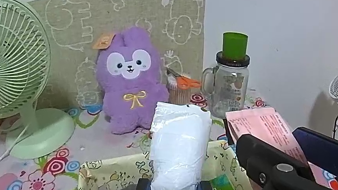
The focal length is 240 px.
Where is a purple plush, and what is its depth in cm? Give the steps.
Pixel: (129, 81)
Endpoints: (100, 86), (160, 73)
Span in pixels = √((160 − 100)² + (86 − 73)²) = 61 px
True span ≈ 12.8 cm
Distance = focal length × true span / span in pixels = 240 × 12.8 / 61 = 50.4 cm
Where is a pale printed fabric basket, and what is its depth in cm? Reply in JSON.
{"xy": [90, 175], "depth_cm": 28.1}
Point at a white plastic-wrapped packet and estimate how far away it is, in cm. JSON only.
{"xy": [179, 147], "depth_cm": 12.2}
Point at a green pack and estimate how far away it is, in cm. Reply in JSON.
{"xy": [224, 188], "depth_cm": 27.7}
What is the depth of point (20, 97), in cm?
33.8
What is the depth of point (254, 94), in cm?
63.8
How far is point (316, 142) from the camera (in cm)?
12.3
